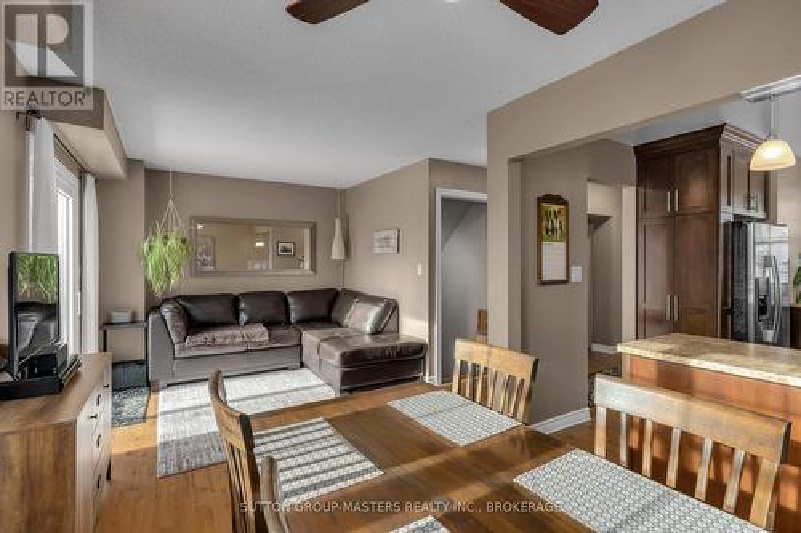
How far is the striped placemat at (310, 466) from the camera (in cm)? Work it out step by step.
Edges: (282, 502), (381, 469)
Physical size ≈ 30.4 cm
Size in pixels = √((381 - 282)² + (502 - 469)²) = 104 px
Focal length ≈ 410 px
Depth = focal length × physical size / size in pixels = 410 × 30.4 / 104 = 119.8 cm
